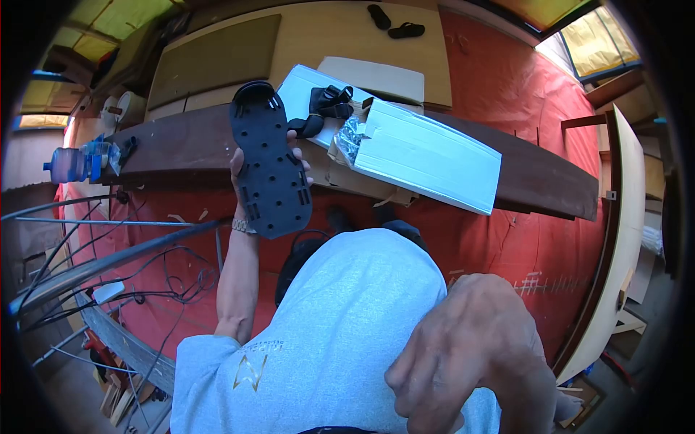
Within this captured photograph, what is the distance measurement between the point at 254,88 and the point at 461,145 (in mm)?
429

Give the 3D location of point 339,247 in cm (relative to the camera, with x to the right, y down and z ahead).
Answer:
(-0.2, 4.7, 38.1)

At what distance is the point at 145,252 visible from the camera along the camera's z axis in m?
0.505

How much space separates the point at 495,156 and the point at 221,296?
660 mm

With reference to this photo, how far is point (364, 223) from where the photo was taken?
1.320 m

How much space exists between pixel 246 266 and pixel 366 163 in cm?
30.6

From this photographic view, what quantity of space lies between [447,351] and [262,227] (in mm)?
361

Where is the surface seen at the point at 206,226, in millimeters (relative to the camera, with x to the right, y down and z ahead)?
(-580, 24, 842)

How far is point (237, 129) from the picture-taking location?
13.61 inches

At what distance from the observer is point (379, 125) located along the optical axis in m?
0.395

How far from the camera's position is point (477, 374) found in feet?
0.236

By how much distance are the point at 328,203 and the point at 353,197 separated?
9.12 inches

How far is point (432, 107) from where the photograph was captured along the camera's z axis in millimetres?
1105

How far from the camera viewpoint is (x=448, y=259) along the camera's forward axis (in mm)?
1388

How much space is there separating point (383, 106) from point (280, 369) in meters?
0.456

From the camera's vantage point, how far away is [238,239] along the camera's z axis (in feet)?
1.349

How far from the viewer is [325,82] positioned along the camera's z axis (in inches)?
16.37

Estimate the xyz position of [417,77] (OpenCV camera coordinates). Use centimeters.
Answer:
(18.9, -35.1, 43.8)
